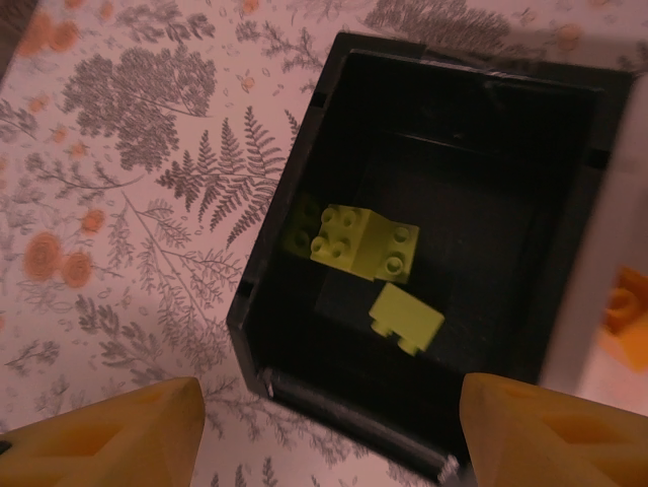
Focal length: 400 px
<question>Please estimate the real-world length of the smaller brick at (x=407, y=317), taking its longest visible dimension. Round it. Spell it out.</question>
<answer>Three centimetres.</answer>
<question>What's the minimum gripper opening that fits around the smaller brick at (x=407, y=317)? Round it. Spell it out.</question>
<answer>Two centimetres.</answer>
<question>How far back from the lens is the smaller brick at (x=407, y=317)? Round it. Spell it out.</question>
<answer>Nineteen centimetres.</answer>
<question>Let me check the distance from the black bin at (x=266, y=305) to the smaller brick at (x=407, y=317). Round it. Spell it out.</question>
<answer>Seven centimetres.</answer>
